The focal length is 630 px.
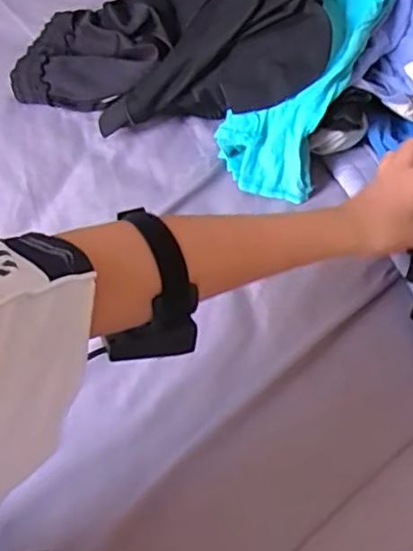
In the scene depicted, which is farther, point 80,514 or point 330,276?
point 330,276

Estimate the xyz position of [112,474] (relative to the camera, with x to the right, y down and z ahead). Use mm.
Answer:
(-79, 167, 566)

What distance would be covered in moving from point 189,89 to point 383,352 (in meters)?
0.358

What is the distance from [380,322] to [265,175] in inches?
8.15

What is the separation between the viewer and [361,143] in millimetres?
741

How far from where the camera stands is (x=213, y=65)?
0.685m

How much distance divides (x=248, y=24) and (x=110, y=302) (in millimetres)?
385

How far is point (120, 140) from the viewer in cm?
76.2

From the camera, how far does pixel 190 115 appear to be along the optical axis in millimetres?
789

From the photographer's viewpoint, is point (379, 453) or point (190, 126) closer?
point (379, 453)

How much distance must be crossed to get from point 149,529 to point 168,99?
44.1 centimetres

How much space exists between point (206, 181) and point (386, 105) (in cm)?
22.7

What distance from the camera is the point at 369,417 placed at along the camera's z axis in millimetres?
592

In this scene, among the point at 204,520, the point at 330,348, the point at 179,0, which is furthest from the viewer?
the point at 179,0

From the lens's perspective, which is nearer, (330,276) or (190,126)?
(330,276)

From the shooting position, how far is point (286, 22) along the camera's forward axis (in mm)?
661

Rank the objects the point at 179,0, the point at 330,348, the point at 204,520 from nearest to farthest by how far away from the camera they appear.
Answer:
the point at 204,520 → the point at 330,348 → the point at 179,0

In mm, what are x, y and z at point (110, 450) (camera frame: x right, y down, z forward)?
(-82, 150, 575)

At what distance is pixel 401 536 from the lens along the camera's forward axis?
548 mm

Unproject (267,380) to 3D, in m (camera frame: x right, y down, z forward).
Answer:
(0.058, 0.098, 0.611)

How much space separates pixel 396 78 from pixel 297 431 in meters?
0.438

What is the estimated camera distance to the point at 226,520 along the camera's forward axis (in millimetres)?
551

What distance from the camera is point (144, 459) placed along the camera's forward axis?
57.2 centimetres
